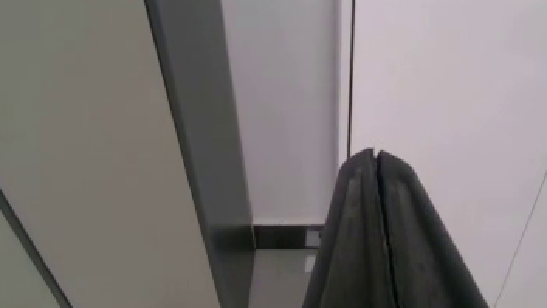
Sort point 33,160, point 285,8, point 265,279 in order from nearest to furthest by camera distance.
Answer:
1. point 33,160
2. point 285,8
3. point 265,279

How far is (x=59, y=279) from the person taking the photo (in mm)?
811

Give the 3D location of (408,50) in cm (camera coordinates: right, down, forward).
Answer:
(13.6, -10.5, 51.4)

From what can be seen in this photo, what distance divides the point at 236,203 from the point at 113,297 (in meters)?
0.253

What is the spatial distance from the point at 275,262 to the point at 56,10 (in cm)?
74.7

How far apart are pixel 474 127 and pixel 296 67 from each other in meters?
0.376

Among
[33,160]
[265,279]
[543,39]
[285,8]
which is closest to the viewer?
[543,39]

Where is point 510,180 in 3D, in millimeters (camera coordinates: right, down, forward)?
(303, 33, 627)

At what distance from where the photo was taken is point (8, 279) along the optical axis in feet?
2.701

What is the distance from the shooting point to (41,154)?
643 mm

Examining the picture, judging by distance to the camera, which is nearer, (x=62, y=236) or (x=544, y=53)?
(x=544, y=53)

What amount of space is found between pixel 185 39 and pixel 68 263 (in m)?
0.398

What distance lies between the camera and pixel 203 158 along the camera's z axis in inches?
26.96

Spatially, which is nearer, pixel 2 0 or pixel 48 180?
pixel 2 0

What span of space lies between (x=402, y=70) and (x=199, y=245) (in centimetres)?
38.3

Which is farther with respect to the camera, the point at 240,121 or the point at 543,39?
the point at 240,121

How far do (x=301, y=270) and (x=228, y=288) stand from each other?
29.1 cm

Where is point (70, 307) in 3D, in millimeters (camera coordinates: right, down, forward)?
(-331, 253, 865)

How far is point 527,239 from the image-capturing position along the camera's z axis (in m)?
0.697

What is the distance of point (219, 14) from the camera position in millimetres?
790

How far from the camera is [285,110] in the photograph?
3.069ft

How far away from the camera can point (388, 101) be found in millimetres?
555

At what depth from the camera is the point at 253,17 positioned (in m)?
0.830
